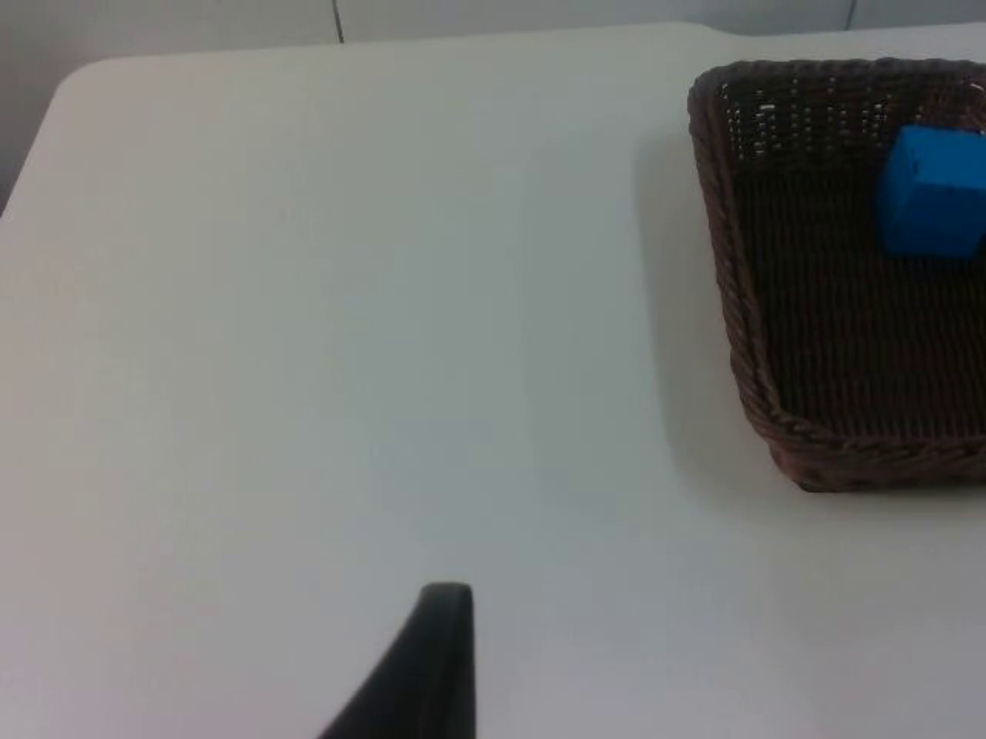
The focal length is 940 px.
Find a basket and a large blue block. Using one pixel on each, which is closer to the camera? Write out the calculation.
Basket: pixel (755, 385), depth: about 42.0 cm
Large blue block: pixel (934, 191), depth: about 50.5 cm
Comparison: 42.0 < 50.5
Answer: basket
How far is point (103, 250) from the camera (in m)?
0.594
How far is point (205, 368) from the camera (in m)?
0.528
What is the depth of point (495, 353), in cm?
52.8
